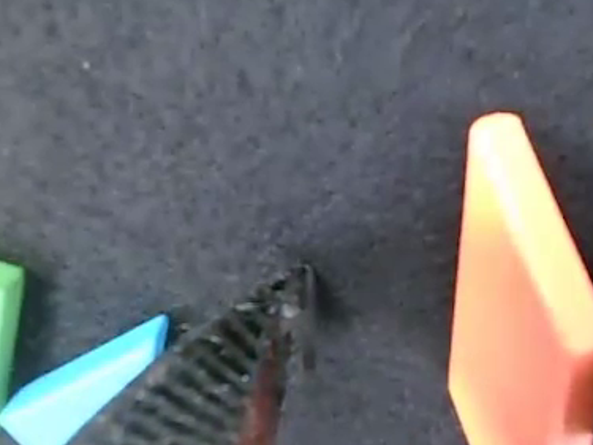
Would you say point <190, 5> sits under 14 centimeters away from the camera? Yep.
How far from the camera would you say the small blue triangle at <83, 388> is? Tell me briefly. Looks like 12.7 centimeters.
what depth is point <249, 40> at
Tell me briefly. The depth is 10.4 centimeters.
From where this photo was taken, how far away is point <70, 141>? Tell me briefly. Point <70, 141> sits about 11.5 centimeters away.
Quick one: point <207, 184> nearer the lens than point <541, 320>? Nope.
